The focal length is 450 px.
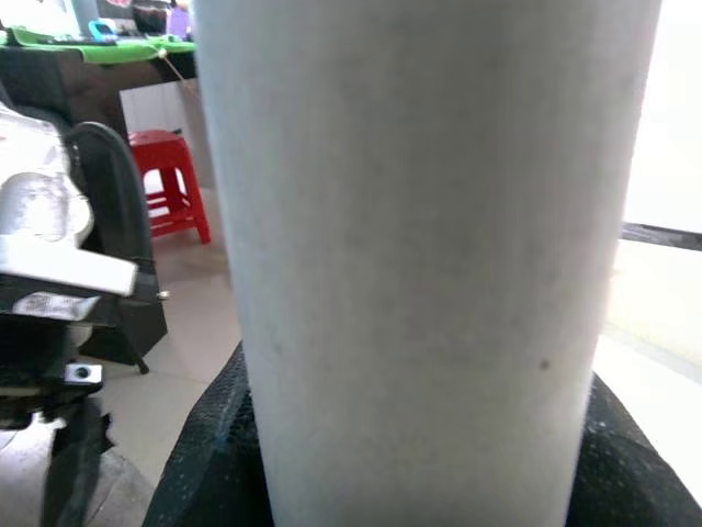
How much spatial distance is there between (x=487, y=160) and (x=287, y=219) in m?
0.022

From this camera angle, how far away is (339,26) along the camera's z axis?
0.041m

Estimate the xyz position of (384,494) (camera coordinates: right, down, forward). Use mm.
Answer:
(4, 29, 54)

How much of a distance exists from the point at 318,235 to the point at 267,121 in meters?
0.013

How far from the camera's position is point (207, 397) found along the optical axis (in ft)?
0.226

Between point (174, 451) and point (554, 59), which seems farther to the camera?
point (174, 451)

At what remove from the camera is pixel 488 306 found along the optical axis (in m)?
0.049

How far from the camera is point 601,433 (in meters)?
0.061

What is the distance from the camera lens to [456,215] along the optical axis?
0.045 m

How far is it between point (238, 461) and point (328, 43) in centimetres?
5.3

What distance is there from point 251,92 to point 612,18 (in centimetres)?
3.5

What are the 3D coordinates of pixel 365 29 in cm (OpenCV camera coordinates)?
(0.2, -2.1, 4.0)

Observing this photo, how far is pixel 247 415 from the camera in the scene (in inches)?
2.52

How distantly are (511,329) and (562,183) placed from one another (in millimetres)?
17

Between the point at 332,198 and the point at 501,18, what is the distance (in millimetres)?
23

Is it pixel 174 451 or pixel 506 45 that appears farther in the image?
pixel 174 451

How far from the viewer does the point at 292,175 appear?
0.047m

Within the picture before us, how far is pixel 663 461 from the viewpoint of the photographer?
0.061 m

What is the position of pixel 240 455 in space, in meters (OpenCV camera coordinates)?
(-0.015, 0.027, 0.060)

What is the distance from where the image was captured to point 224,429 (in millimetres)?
62
